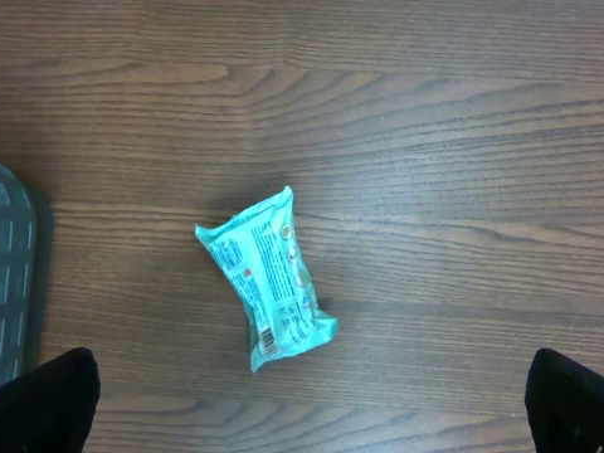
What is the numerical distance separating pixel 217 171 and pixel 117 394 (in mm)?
208

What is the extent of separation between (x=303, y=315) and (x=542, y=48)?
0.298m

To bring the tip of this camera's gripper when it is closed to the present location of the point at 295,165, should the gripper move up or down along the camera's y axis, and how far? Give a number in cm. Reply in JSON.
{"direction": "up", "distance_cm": 8.5}

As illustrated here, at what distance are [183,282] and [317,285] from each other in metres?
0.114

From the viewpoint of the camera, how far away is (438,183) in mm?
342

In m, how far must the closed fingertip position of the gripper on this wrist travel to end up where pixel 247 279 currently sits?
0.224

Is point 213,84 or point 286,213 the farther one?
point 213,84

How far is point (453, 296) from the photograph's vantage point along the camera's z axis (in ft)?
1.119

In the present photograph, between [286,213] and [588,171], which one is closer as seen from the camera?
[286,213]

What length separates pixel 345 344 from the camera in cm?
34.4

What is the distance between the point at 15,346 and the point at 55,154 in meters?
0.159

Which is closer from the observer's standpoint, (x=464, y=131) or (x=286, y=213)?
(x=286, y=213)

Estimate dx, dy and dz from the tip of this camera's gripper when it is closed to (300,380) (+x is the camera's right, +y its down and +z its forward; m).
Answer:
(-0.001, 0.096, 0.249)

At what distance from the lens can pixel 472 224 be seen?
1.119ft

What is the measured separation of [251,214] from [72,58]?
21.0cm

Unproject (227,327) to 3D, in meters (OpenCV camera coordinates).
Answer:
(-0.063, 0.086, 0.346)

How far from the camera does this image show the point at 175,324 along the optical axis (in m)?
0.347

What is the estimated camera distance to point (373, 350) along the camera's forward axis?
34.3 centimetres

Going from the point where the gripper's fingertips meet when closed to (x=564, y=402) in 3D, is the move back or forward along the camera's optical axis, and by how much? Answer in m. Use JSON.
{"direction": "back", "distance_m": 0.021}

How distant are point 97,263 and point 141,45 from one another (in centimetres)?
19.0

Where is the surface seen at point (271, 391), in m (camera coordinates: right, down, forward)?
(-0.026, 0.140, 0.345)

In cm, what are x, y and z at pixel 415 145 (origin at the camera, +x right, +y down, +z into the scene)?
(9.5, -6.8, 34.2)

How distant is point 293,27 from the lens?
0.345 metres

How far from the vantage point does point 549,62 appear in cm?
34.0

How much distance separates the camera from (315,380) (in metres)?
0.344
